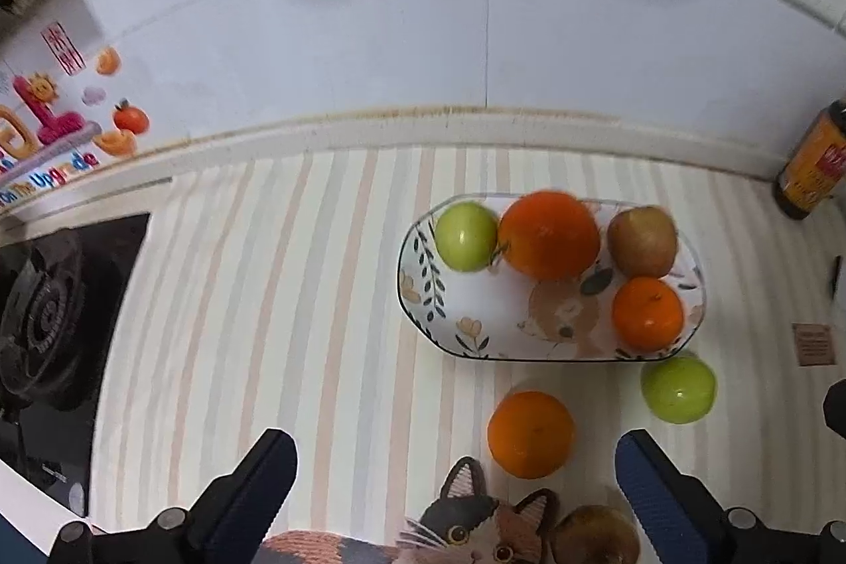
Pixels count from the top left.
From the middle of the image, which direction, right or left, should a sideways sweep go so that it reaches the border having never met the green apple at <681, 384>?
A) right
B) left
B)
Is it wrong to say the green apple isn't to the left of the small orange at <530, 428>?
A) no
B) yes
A)
